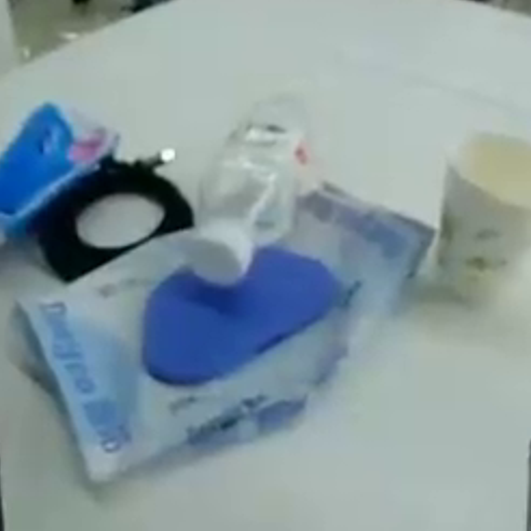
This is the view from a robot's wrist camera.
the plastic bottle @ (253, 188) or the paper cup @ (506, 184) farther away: the plastic bottle
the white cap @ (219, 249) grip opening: 3.4 centimeters
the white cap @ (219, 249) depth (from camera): 22.2 centimeters
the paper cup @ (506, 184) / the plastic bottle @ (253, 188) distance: 13.4 centimeters
